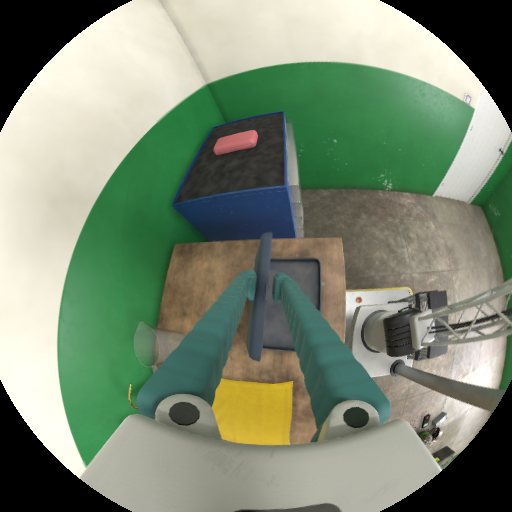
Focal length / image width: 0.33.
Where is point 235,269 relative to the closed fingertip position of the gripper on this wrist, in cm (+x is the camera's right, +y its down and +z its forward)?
(-7.9, -1.0, 23.0)

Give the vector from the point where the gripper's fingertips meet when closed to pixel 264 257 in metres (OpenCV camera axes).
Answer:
(0.001, -0.049, 0.017)

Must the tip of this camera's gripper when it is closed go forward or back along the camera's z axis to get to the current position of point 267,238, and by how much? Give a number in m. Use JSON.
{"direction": "forward", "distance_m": 0.031}

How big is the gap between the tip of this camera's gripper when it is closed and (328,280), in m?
0.230

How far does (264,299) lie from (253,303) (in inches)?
1.90

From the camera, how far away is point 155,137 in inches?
18.84

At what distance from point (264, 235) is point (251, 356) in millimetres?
225

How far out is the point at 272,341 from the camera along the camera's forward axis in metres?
0.412

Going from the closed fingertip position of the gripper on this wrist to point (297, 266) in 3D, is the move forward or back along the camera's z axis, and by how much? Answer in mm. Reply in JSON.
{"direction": "forward", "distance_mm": 175}

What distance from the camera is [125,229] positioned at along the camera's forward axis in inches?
16.66

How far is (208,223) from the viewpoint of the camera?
0.733m

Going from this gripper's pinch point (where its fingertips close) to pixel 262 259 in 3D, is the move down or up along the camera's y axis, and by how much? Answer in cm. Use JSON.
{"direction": "up", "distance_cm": 4.5}

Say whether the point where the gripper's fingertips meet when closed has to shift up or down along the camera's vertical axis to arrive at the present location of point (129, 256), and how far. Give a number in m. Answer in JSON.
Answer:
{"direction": "up", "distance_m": 0.050}

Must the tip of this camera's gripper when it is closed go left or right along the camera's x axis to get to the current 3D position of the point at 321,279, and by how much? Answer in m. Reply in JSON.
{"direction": "right", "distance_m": 0.155}

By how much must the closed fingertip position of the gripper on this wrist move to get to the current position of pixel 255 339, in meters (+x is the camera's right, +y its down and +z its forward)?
(-0.016, 0.087, -0.036)

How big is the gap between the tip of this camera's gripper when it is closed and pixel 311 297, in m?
0.195

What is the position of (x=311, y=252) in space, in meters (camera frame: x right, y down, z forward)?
(0.161, -0.010, 0.481)

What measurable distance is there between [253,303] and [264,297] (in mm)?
46

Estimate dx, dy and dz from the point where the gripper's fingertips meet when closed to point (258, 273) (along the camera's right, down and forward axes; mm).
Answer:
(-11, -20, 10)

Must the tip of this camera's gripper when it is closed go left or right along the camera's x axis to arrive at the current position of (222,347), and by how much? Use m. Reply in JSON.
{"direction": "left", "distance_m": 0.034}
